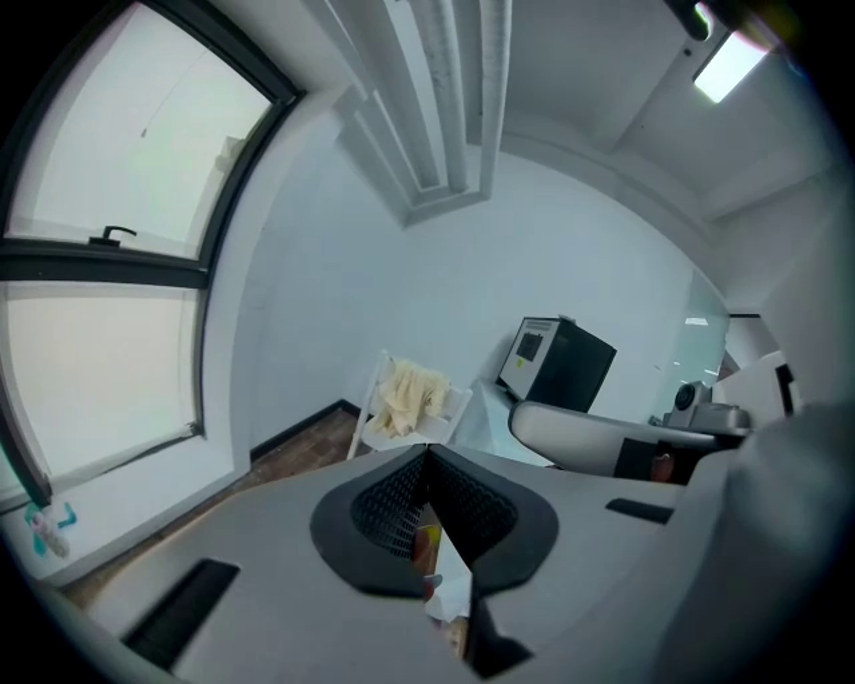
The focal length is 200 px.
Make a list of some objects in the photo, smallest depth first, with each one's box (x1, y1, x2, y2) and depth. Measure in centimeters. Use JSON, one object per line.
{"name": "cream cloth", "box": [367, 359, 450, 437], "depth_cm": 65.0}
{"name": "white chair", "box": [347, 350, 472, 460], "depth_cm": 69.4}
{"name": "black and white machine", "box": [497, 317, 616, 413], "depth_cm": 80.4}

